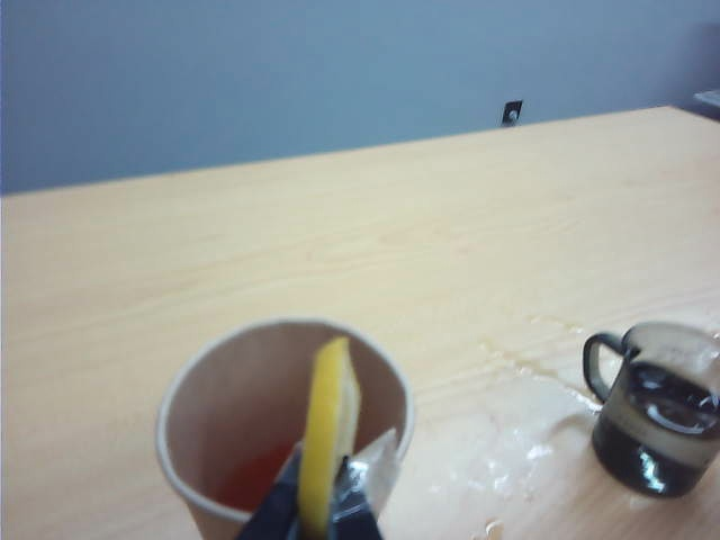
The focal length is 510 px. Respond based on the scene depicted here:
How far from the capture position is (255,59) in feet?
4.837

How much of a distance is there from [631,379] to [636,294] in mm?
163

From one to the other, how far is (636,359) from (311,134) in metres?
1.578

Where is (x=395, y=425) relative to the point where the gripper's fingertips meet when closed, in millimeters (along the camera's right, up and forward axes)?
(17, -9, 61)

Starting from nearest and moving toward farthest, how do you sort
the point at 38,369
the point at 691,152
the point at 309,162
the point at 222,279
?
the point at 38,369 < the point at 222,279 < the point at 309,162 < the point at 691,152

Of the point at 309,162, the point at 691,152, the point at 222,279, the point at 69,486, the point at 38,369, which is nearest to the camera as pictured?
the point at 69,486

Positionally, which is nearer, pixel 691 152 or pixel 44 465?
pixel 44 465

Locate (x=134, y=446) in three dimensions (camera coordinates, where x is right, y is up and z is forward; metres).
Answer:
(-0.112, -0.083, 0.245)

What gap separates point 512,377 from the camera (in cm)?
29.9

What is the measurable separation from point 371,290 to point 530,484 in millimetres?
166

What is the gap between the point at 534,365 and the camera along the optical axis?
0.308 m

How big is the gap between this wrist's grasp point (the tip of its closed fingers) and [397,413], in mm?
65

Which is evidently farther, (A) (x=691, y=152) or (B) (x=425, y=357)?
(A) (x=691, y=152)

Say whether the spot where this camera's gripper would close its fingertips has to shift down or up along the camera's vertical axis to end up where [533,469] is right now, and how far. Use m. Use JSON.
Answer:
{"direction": "down", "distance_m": 0.058}

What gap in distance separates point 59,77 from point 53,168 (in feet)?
0.704

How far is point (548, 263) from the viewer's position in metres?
0.406

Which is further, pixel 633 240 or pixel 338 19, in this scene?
pixel 338 19

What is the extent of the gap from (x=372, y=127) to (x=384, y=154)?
52.19 inches

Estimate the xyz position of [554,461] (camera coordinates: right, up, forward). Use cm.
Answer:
(9.1, -9.4, 25.2)

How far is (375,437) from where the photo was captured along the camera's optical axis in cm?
17.3

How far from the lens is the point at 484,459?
25.1 cm

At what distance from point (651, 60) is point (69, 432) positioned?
282.1 cm

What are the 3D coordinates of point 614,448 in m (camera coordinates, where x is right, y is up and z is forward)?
(0.117, -0.085, 0.246)

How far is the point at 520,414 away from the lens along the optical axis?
0.906 ft

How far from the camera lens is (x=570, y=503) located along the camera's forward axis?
0.235 metres

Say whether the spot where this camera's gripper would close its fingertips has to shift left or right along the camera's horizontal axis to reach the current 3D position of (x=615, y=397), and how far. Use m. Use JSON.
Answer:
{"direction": "right", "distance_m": 0.125}

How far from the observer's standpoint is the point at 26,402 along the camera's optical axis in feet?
0.860
